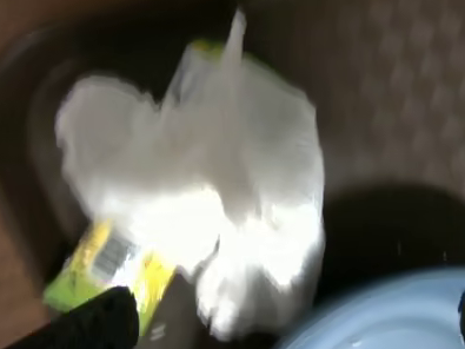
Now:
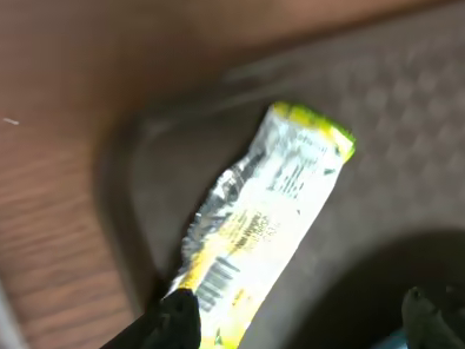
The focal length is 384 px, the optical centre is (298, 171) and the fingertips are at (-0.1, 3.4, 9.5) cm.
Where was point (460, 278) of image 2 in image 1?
[415, 236]
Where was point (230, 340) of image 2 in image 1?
[145, 301]
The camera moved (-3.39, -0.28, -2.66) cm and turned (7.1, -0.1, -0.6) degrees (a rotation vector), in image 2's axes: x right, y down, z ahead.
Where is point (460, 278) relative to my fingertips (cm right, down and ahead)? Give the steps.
Match in image 1: (415, 236)
Lens distortion: small
Corrected for the turn = (415, 236) rotated by (-7.1, 0.1, 0.6) degrees = (418, 288)
Disparity in x = 418 - 460 = -42 px
Pixels from centre = 418 - 298 = 120 px
Depth = (focal length × move right - pixels from centre × move ahead) / disparity = (384 × (-3.39) - 120 × (-2.66)) / (-42) = (-1301.76 - (-319.2)) / (-42) = -982.56 / (-42) = 23.4 cm
Right of the camera ≈ 10.0 cm
Down from the camera ≈ 6.6 cm
From the fingertips = (right, down, depth) - fingertips = (10.0, 6.6, 23.4) - (-0.1, 3.4, 9.5) = (10.1, 3.2, 13.9) cm
Between the fingers? no
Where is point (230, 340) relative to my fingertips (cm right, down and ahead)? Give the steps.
Match in image 1: (145, 301)
Lens distortion: small
Corrected for the turn = (145, 301) rotated by (-7.1, 0.1, 0.6) degrees = (136, 355)
Disparity in x = 136 - 230 = -94 px
Pixels from centre = 136 - 298 = -162 px
Depth = (focal length × move right - pixels from centre × move ahead) / disparity = (384 × (-3.39) - (-162) × (-2.66)) / (-94) = (-1301.76 - 430.92) / (-94) = -1732.68 / (-94) = 18.4 cm
Right of the camera = (x - centre x) × depth / focal length = (230 - 298) × 18.4 / 384 = -3.3 cm
Down from the camera = (y - centre y) × depth / focal length = (340 - 171) × 18.4 / 384 = 8.1 cm
From the fingertips = (right, down, depth) - fingertips = (-3.3, 8.1, 18.4) - (-0.1, 3.4, 9.5) = (-3.2, 4.7, 8.9) cm
Between the fingers? no
